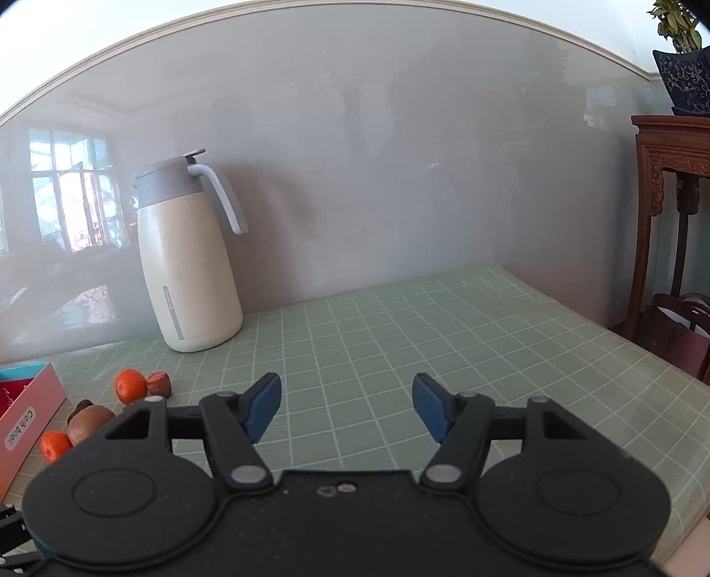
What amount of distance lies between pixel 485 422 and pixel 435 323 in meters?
0.330

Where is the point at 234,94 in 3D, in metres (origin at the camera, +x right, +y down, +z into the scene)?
(-0.177, -0.325, 0.422)

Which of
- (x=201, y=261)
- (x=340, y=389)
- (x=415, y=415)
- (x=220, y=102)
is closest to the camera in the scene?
(x=415, y=415)

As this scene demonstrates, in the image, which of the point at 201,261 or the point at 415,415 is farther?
the point at 201,261

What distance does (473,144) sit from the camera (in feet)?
1.678

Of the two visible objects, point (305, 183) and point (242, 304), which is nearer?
point (305, 183)

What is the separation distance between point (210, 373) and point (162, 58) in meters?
0.507

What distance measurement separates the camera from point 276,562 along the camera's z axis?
36 mm

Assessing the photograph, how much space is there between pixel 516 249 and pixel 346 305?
1.208ft

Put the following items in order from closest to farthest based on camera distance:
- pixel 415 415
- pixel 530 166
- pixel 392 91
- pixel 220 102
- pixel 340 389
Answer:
1. pixel 415 415
2. pixel 340 389
3. pixel 220 102
4. pixel 392 91
5. pixel 530 166

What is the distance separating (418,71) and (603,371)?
518mm

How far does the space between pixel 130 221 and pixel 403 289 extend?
0.468 m

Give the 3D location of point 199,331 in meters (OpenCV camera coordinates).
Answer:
(-0.193, 0.038, 0.401)

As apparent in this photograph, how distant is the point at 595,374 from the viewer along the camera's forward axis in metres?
0.243

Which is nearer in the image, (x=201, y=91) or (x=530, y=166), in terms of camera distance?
(x=201, y=91)

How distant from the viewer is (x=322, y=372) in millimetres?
336

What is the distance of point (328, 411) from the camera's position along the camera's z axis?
0.277 metres

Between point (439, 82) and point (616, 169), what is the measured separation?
0.535 metres

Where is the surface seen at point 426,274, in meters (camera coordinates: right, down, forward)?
(0.138, -0.050, 0.574)

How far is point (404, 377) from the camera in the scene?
0.308 metres

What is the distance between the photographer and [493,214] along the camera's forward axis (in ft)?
1.838

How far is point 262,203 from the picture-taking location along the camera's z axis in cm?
48.8

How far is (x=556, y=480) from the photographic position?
4.8cm
